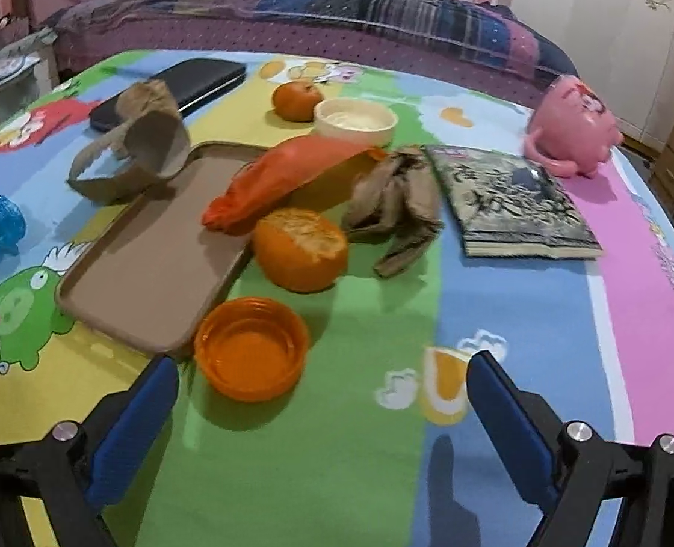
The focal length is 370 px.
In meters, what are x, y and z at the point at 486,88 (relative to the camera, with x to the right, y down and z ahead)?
(0.421, -0.504, 0.874)

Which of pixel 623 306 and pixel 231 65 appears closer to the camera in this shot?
pixel 623 306

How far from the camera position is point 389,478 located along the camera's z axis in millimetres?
111

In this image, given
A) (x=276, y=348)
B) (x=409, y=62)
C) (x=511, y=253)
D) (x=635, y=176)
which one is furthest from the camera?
(x=409, y=62)

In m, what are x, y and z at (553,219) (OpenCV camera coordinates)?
(0.132, -0.031, 0.196)

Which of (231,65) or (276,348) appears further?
(231,65)

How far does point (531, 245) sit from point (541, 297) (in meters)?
0.03

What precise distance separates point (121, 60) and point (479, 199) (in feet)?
1.59

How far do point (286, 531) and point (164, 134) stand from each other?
0.641 ft

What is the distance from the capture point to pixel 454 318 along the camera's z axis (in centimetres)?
15.8

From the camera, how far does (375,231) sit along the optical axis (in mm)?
166

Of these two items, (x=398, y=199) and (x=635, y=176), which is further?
(x=635, y=176)

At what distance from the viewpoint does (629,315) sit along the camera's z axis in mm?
167

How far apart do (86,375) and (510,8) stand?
98.28 inches

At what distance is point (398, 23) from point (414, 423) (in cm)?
103.9

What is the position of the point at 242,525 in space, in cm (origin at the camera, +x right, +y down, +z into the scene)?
(-2.8, 8.0, 9.4)

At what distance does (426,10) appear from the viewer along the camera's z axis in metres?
0.84

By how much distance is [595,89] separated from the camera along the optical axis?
1772mm

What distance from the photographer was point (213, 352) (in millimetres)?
130

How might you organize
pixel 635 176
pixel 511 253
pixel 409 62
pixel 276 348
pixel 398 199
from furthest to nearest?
1. pixel 409 62
2. pixel 635 176
3. pixel 511 253
4. pixel 398 199
5. pixel 276 348

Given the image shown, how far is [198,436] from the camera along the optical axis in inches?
4.44

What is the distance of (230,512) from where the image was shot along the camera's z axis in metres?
0.10

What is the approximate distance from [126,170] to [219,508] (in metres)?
0.16
